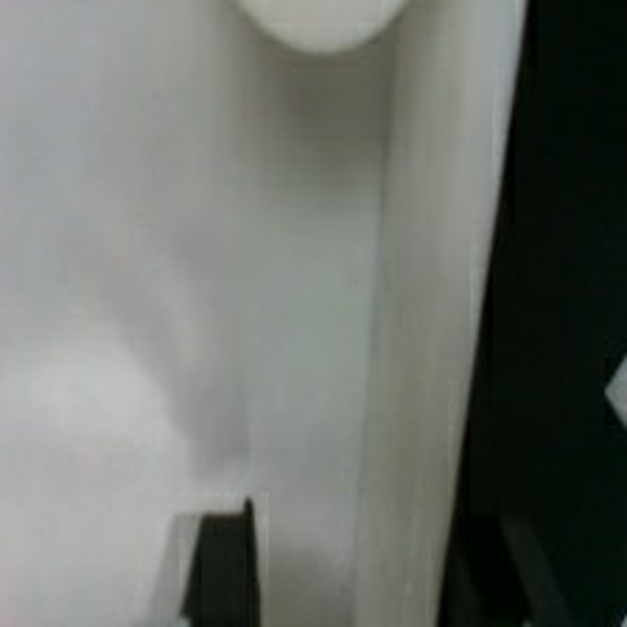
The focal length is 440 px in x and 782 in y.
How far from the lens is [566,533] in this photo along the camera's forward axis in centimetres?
12.2

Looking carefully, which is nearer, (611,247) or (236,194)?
(236,194)

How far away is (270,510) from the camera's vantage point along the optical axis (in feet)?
0.319

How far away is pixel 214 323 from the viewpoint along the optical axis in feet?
0.275

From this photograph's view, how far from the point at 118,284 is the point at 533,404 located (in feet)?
0.306

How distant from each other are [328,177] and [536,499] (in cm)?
7.7

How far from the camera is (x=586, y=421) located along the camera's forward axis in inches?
4.44

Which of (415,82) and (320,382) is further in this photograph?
(320,382)

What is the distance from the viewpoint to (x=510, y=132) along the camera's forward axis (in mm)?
88

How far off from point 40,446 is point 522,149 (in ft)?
0.325

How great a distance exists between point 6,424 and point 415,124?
79mm

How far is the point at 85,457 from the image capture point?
0.085 m

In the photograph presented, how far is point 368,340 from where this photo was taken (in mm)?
92

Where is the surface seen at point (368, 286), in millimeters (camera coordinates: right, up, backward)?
(10, 2, -89)

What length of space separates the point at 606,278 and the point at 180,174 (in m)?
0.094

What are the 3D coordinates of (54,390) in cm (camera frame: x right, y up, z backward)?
(-4.8, -0.8, -8.1)

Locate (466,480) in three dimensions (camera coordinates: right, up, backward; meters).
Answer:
(0.037, -0.024, -0.110)

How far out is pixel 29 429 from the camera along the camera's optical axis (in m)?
0.082

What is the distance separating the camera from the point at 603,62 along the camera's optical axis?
89 millimetres

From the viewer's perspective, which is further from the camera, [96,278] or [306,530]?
[306,530]
